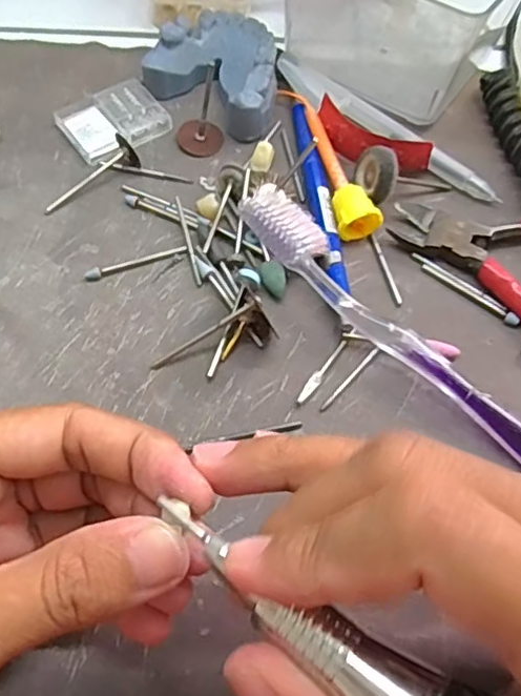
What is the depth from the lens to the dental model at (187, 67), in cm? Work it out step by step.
Edge pixels: (141, 77), (276, 77)
Real size parallel to the image plane ≈ 6.4 cm
Apparent size = 276 − 141 = 135 px
Focal length ≈ 640 px
Distance from the camera = focal length × real size ÷ apparent size = 640 × 6.4 ÷ 135 = 30.3 cm
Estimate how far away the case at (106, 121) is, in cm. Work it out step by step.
Edge pixels: (70, 144), (159, 101)
Real size parallel to the image plane ≈ 4.6 cm
Apparent size = √((159 − 70)² + (144 − 101)²) = 99 px
Distance from the camera = focal length × real size ÷ apparent size = 640 × 4.6 ÷ 99 = 29.7 cm
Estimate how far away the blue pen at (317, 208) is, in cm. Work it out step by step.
Edge pixels: (297, 103), (336, 283)
Real size parallel to the image plane ≈ 7.9 cm
Apparent size = √((336 − 297)² + (283 − 103)²) = 184 px
Distance from the camera = focal length × real size ÷ apparent size = 640 × 7.9 ÷ 184 = 27.5 cm
